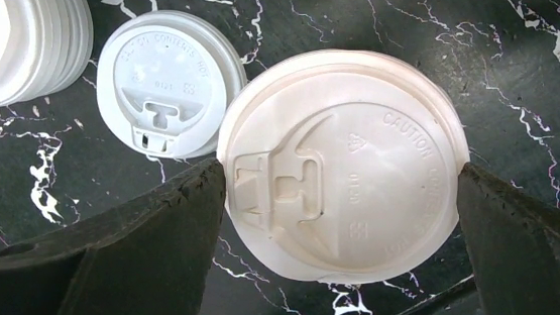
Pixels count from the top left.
Let's figure out how wide the white sip lid near (x=343, y=154) is. Report lengths in inches. Roughly is fine.
3 in.
